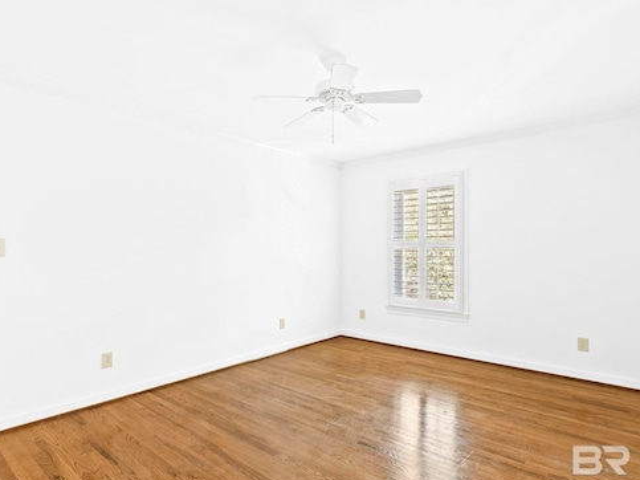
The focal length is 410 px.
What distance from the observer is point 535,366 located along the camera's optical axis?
13.4 feet

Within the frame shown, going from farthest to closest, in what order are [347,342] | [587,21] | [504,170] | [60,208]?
[347,342], [504,170], [60,208], [587,21]

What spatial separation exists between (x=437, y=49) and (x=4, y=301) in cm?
314

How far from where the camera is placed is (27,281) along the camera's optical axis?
2.60 meters

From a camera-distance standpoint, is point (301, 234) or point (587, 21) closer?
point (587, 21)

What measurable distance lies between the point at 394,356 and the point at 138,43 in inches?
149

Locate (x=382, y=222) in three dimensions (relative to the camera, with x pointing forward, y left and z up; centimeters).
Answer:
(515, -75, 22)

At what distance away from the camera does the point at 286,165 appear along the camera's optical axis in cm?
474

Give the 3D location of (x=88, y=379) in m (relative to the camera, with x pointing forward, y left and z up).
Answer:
(2.90, 1.75, -1.06)

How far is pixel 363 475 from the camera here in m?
2.12

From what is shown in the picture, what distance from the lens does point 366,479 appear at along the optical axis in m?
2.09

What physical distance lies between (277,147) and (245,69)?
6.43 ft

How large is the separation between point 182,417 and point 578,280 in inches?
140

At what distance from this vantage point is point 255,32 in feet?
7.17

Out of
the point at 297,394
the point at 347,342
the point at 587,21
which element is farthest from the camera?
the point at 347,342

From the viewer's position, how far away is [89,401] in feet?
9.46

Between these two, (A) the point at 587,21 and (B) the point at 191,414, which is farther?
(B) the point at 191,414

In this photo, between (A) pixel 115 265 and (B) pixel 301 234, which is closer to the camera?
(A) pixel 115 265

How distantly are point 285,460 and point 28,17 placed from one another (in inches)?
106

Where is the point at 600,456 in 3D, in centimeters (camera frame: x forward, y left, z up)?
(243, -157, -122)

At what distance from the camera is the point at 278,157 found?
463 cm

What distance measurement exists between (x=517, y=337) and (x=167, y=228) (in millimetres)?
3509

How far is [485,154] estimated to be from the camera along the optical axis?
4.40 metres
